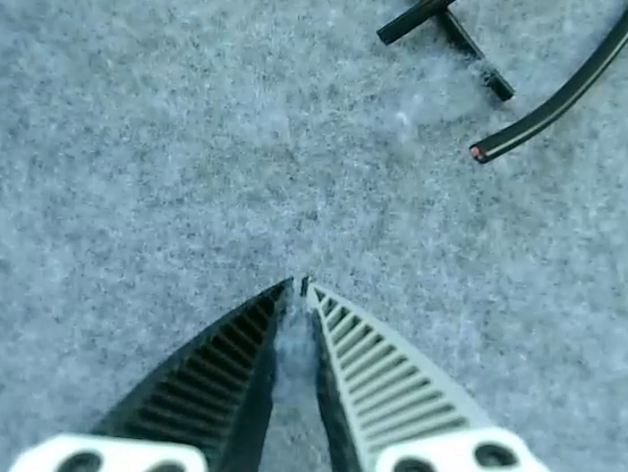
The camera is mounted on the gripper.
Estimate the camera's range to the spot at pixel column 200, row 173. In cm, please. Round it. Answer in a sentence.
The range from the camera to the spot at pixel column 200, row 173 is 14cm.
distance from camera to the spot at pixel column 586, row 110 (cm)? Round it. Answer in a sentence.
Along the camera's viewing axis, the spot at pixel column 586, row 110 is 13cm out.
What's the length of the vector from the spot at pixel column 200, row 173 to the spot at pixel column 161, row 421 (cm)? Round it. Answer in a sentence.
The segment joining the spot at pixel column 200, row 173 and the spot at pixel column 161, row 421 has a length of 7cm.
